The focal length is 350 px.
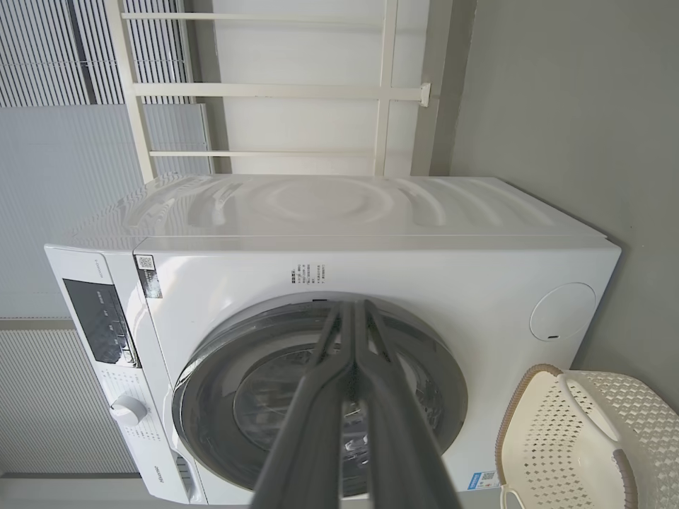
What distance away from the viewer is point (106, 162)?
0.958m

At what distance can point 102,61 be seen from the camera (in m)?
0.859

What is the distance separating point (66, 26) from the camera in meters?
0.835

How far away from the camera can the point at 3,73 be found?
2.838 ft

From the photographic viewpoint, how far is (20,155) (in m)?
0.942

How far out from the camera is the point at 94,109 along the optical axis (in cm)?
89.5

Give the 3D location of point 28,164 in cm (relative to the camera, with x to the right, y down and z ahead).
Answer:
(-87.9, -25.5, 95.3)

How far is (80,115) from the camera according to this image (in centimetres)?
90.0

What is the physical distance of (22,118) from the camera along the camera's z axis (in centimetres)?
89.8

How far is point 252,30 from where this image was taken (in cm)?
85.2
